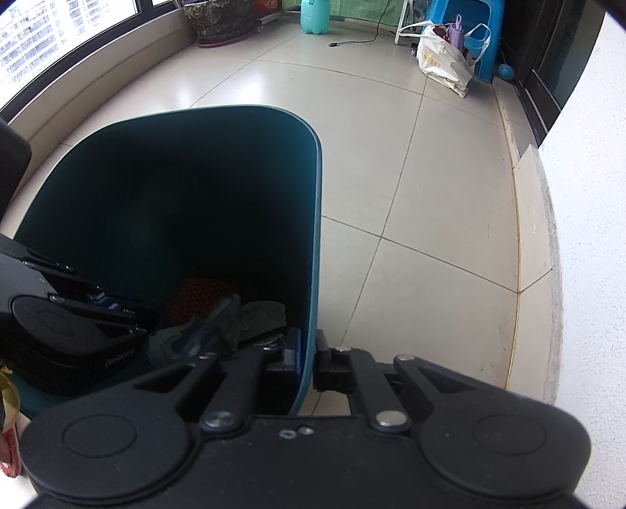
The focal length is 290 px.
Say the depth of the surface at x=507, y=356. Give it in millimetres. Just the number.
383
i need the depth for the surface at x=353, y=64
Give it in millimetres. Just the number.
815
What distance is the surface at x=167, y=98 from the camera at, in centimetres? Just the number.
71.0
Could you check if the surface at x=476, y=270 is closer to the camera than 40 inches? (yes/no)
yes
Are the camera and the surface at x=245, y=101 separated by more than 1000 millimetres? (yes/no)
no
